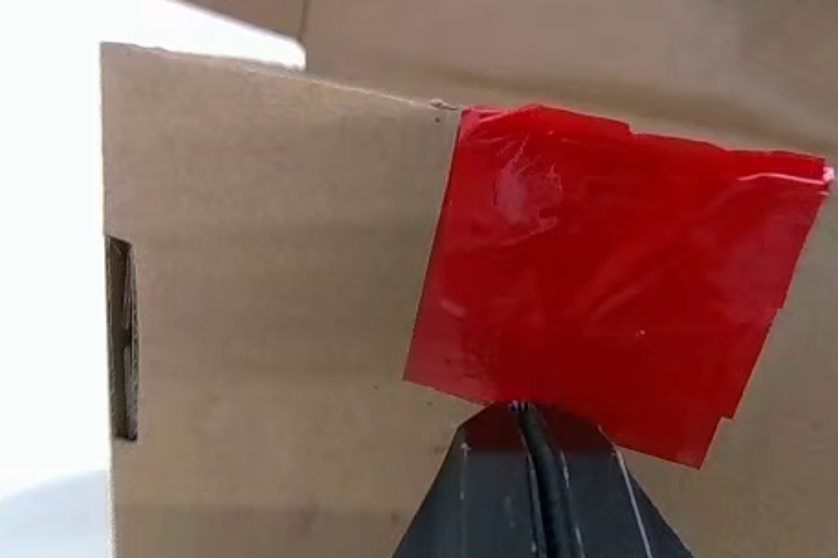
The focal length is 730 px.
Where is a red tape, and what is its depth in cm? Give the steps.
Location: (615, 279)
Edge pixels: (435, 239), (775, 317)
Size in the image = √((775 - 435)² + (317 - 239)²) = 349 px
Actual size ≈ 4.3 cm
Distance = focal length · actual size / size in the image = 730 · 4.3 / 349 = 9.0 cm
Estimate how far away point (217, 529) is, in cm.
11.4
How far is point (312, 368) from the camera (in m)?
0.103
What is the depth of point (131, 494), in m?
0.115
